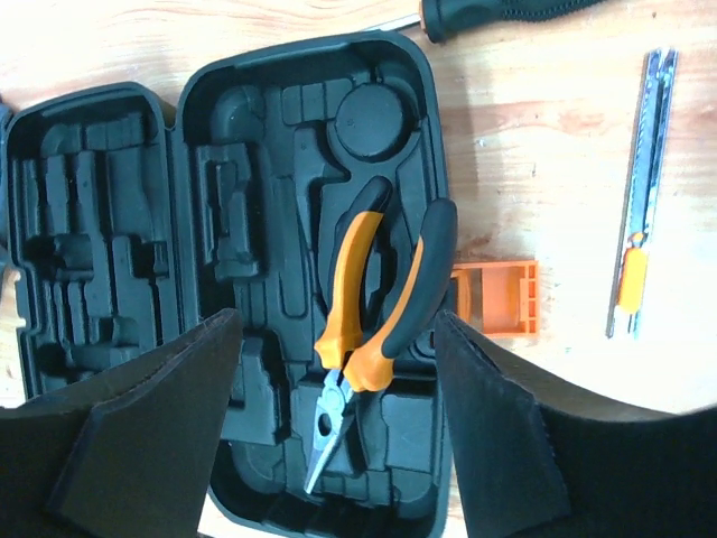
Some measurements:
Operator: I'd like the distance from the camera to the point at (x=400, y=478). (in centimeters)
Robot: 23.4 centimeters
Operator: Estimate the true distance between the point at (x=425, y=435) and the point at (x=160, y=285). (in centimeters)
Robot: 17.8 centimeters
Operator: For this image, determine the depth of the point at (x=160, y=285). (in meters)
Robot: 0.266 meters
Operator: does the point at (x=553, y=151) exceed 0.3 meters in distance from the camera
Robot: No
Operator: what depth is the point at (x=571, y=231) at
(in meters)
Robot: 0.202 meters
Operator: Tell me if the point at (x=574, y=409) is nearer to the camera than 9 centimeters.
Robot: Yes
